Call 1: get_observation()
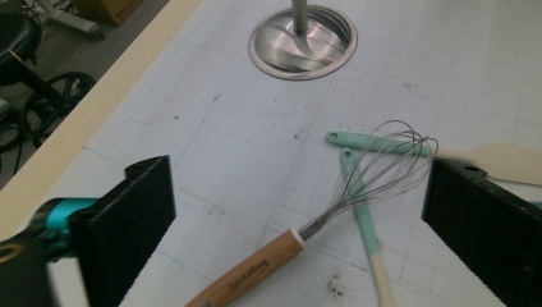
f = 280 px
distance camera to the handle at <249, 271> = 237 millimeters
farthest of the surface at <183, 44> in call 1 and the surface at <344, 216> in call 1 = The surface at <183, 44> in call 1
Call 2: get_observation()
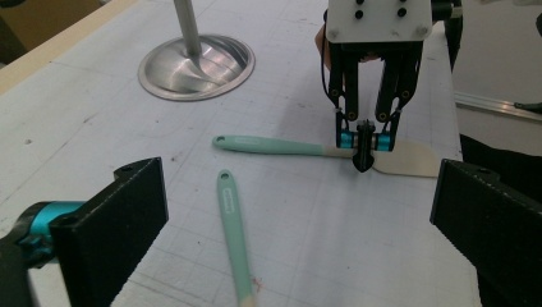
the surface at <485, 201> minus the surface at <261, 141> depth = -193 millimeters
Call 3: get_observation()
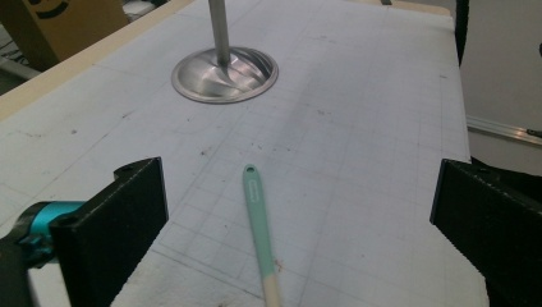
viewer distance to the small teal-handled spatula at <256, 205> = 240 millimeters
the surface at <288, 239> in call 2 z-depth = 213 millimeters
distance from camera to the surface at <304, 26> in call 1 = 365 millimeters
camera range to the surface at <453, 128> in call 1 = 292 millimeters
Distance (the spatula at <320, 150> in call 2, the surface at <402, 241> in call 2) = 103 millimeters
